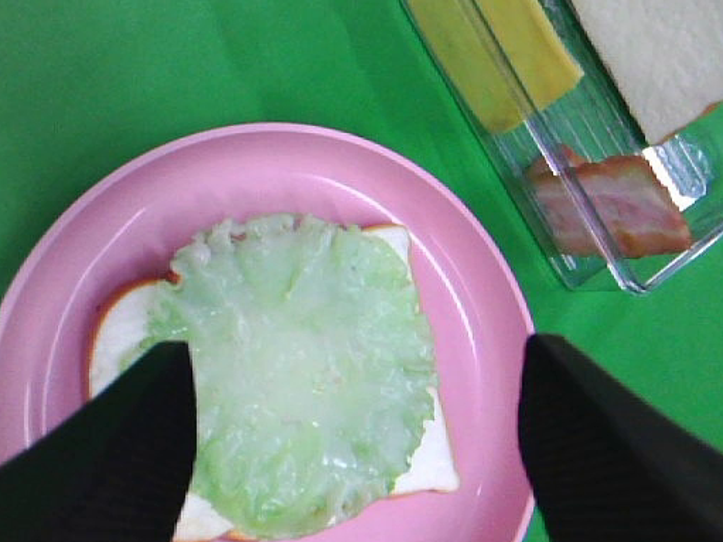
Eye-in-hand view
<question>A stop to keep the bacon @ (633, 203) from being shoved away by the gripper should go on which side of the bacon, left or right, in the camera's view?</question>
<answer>right</answer>
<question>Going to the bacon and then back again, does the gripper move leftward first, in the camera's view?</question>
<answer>no</answer>
